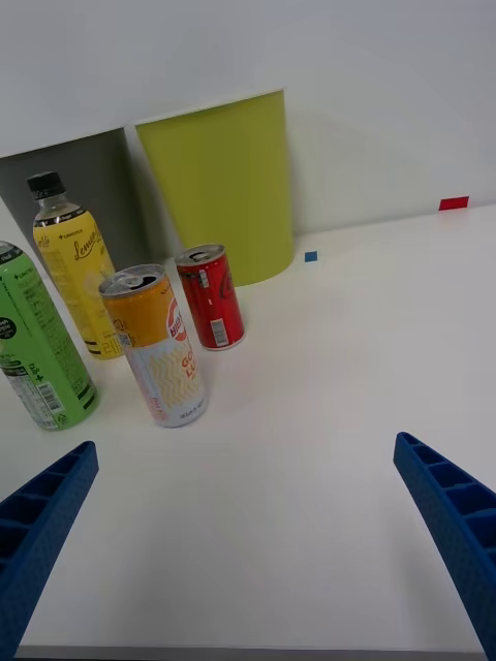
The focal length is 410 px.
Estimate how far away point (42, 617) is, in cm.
23.8
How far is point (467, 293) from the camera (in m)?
0.440
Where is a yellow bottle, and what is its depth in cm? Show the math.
Position in the image: (74, 273)
Edge pixels: (41, 173), (117, 358)
Size in pixels = sqrt((117 - 41)^2 + (358 - 173)^2) = 200 px
Physical size ≈ 20.9 cm
Depth = focal length * physical size / size in pixels = 410 * 20.9 / 200 = 42.8 cm
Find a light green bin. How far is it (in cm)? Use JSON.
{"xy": [222, 183], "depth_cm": 49.6}
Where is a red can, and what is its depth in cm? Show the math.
Position in the image: (212, 298)
Edge pixels: (197, 246), (227, 348)
Size in pixels = sqrt((227 - 197)^2 + (348 - 246)^2) = 106 px
Physical size ≈ 11.4 cm
Depth = focal length * physical size / size in pixels = 410 * 11.4 / 106 = 44.1 cm
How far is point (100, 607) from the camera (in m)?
0.236
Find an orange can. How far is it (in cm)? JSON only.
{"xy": [161, 344], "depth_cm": 31.1}
